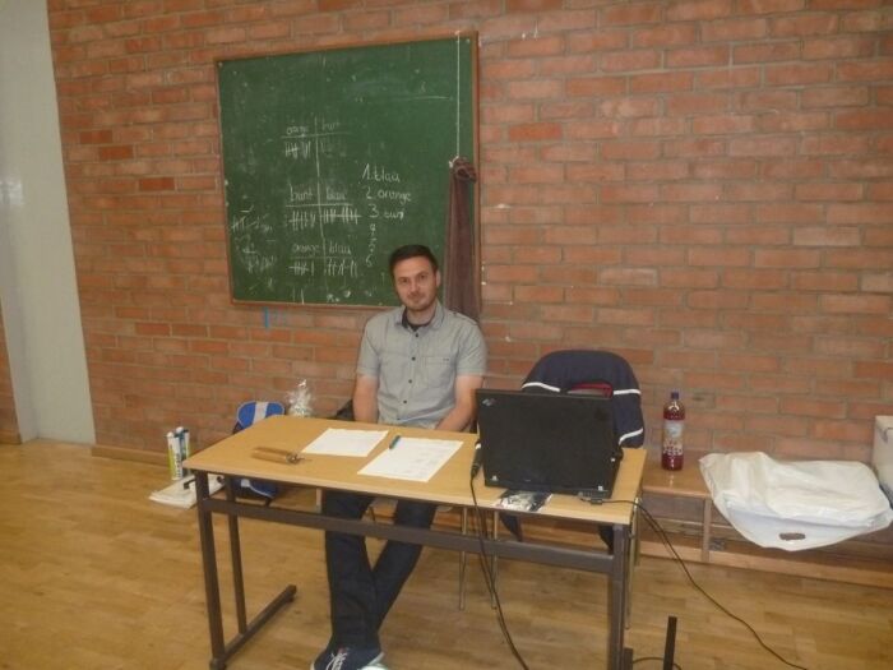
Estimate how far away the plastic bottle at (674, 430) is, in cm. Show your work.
Edges: (674, 390), (671, 471)
Actual size ≈ 32.1 cm
Size in pixels = √((674 - 671)² + (471 - 390)²) = 81 px
Focal length ≈ 720 px
Depth = focal length · actual size / size in pixels = 720 · 32.1 / 81 = 285.3 cm
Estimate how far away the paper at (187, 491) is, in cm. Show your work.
Edges: (162, 505), (218, 477)
Actual size ≈ 32.4 cm
Size in pixels = √((218 - 162)² + (505 - 477)²) = 63 px
Depth = focal length · actual size / size in pixels = 720 · 32.4 / 63 = 370.3 cm
